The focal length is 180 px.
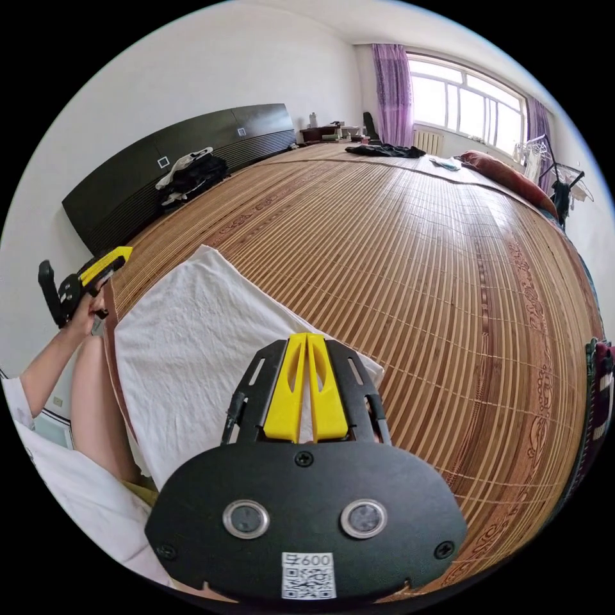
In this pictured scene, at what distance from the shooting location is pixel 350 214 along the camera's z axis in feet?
1.294

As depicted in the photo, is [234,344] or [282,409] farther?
[234,344]

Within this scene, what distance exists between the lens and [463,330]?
19.5cm

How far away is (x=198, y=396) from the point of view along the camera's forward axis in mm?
201

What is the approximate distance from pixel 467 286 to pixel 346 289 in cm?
21.6

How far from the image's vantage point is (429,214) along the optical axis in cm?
36.5

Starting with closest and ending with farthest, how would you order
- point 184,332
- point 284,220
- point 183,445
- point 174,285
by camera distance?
point 183,445
point 184,332
point 174,285
point 284,220

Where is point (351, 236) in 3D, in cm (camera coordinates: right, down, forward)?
(9.1, -16.4, 34.2)

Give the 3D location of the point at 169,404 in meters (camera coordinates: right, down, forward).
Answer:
(-0.200, 0.128, 0.197)

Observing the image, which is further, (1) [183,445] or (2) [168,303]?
(2) [168,303]

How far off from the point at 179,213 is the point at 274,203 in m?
0.645

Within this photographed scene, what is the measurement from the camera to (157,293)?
1.090ft

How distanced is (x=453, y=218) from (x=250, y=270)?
0.535 m

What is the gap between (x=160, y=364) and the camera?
232 mm

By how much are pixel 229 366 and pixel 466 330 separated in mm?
331

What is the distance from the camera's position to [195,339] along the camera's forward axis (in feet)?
0.819

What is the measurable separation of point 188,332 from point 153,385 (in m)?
0.111

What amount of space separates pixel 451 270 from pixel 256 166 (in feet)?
4.503

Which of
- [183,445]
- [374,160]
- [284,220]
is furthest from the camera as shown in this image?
[374,160]

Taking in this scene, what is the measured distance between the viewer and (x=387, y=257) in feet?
0.965

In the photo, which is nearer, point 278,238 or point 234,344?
point 234,344

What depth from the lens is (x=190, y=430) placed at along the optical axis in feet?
0.576

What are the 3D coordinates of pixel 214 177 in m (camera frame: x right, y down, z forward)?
(-0.595, -0.885, 0.861)
